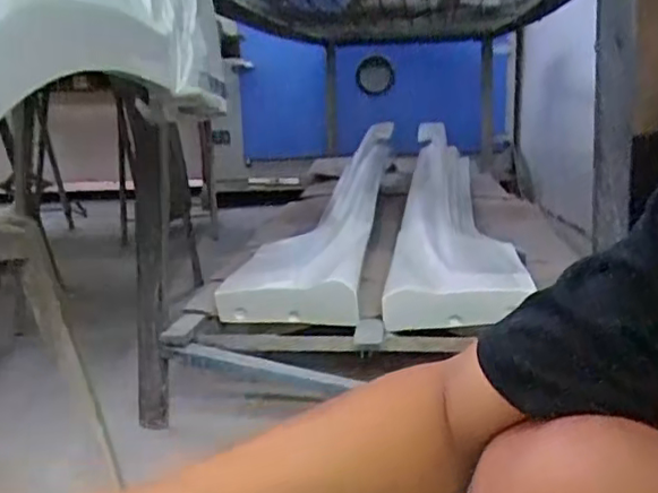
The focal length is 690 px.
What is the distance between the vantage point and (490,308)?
1215mm

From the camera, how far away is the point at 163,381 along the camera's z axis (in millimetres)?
1211

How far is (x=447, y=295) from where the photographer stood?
1.187 m

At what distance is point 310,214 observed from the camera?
2116 mm

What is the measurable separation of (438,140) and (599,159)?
1240 mm

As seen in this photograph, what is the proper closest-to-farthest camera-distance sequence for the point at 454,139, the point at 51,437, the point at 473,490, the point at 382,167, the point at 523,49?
the point at 473,490 < the point at 51,437 < the point at 382,167 < the point at 454,139 < the point at 523,49

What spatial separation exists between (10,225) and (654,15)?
3.124 feet

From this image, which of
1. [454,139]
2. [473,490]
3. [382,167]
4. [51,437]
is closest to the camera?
[473,490]

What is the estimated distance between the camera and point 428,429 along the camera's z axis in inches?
15.28

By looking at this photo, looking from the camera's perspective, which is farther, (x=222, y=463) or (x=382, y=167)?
(x=382, y=167)

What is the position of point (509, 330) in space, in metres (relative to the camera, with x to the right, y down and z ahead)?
(0.093, 0.044, 0.359)

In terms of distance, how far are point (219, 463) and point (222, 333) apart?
82.5cm

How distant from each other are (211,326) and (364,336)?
10.59 inches

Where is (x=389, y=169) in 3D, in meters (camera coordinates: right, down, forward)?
(0.186, -0.241, 2.143)

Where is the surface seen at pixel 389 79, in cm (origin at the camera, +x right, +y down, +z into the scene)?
(22.3, -62.1, 256.2)

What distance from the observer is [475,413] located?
37.9cm

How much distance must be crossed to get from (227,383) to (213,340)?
0.452 ft

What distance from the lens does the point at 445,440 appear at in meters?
0.386

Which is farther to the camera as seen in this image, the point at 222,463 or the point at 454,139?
the point at 454,139

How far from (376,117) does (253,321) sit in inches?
56.71

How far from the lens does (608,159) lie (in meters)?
1.014

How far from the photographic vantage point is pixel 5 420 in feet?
4.362

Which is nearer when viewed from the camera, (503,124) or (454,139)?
(454,139)
